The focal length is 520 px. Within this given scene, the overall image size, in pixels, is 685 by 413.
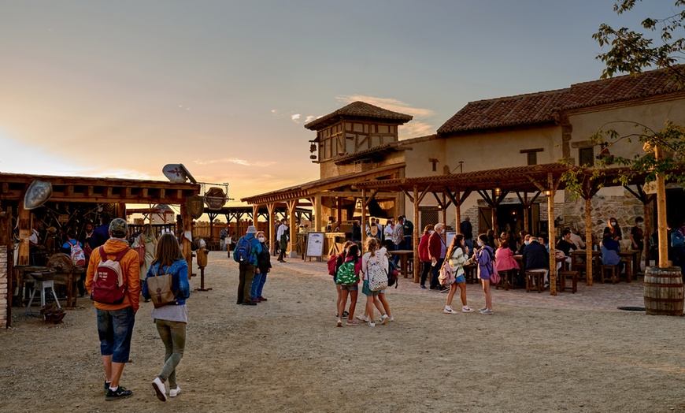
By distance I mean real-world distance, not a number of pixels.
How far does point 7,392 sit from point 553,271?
32.0 feet

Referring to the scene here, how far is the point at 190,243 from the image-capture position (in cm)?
1291

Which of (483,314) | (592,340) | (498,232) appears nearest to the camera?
(592,340)

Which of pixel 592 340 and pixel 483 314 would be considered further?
pixel 483 314

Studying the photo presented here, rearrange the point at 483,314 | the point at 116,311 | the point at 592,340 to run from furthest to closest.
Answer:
the point at 483,314 → the point at 592,340 → the point at 116,311

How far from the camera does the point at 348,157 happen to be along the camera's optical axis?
2697 cm

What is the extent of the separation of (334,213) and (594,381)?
70.2ft

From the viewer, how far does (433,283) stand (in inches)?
490

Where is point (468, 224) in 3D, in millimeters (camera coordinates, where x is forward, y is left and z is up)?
(14734, -3564, -503)

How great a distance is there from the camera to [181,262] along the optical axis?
15.3ft

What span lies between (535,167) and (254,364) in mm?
7695

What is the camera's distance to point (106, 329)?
15.1 ft

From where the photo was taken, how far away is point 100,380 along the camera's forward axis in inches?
210

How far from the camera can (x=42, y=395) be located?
4863mm

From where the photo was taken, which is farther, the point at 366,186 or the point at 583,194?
the point at 366,186

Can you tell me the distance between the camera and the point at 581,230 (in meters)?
20.0

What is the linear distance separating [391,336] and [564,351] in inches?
87.4

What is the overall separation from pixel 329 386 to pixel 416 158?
61.0ft

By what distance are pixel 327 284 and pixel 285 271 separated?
11.9ft

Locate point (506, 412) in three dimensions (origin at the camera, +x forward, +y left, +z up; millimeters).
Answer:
(4223, -1335, -1675)

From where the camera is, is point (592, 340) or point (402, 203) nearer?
point (592, 340)

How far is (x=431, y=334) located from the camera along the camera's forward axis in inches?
290

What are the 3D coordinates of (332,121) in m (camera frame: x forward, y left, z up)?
(30.44, 0.58, 4.96)
